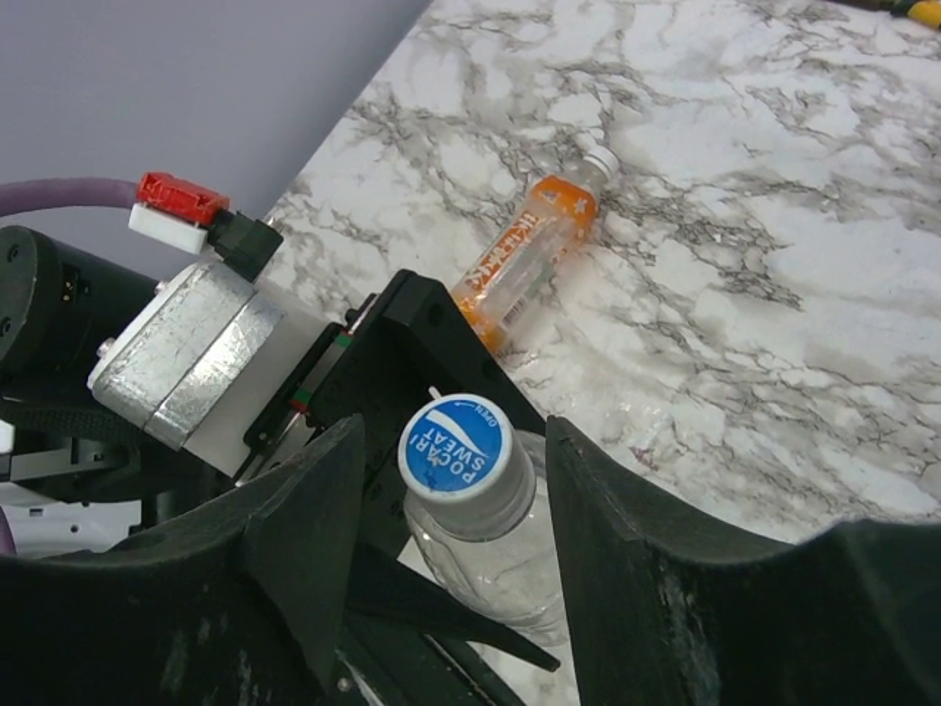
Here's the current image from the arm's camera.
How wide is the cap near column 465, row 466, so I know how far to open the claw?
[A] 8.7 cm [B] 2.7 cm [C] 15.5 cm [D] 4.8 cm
[B] 2.7 cm

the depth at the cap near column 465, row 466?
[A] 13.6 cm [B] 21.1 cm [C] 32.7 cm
[A] 13.6 cm

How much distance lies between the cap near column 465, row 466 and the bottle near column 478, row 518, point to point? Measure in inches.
0.6 in

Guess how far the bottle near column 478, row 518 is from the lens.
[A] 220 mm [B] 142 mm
[B] 142 mm

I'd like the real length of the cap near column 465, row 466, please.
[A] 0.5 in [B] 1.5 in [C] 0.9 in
[B] 1.5 in

